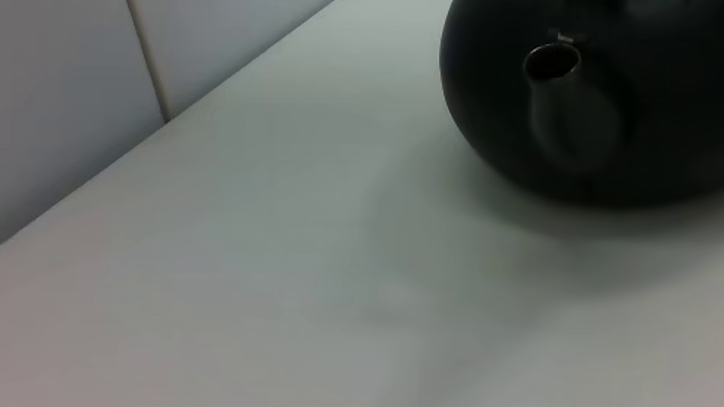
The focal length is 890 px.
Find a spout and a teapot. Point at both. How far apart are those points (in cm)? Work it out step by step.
Spout: at (576, 122), depth ≈ 26.7 cm
Teapot: at (632, 49), depth ≈ 27.9 cm
Gap in the image plane ≈ 3.1 cm
Depth gap = 27.9 - 26.7 = 1.2 cm
Total distance = sqrt(gap in the image plane^2 + depth gap^2) = sqrt(3.1^2 + 1.2^2) = 3.3 cm
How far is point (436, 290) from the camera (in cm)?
30.3
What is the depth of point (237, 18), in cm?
50.7
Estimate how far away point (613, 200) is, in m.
0.31
